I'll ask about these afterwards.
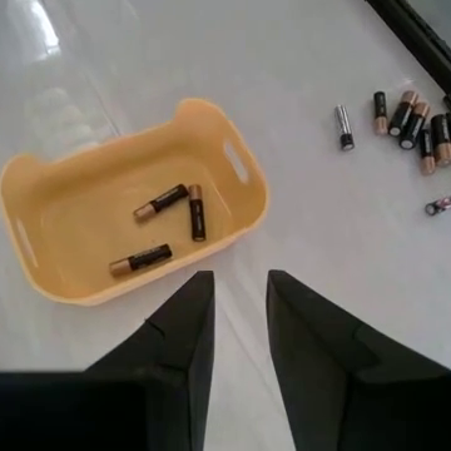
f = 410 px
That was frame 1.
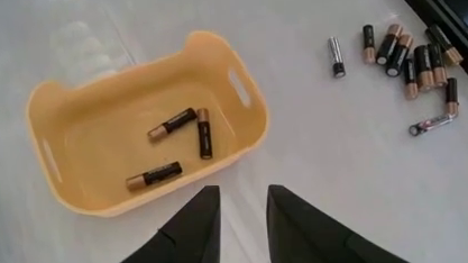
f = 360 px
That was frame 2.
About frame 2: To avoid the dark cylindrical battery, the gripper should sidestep left.
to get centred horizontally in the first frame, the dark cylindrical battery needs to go left.
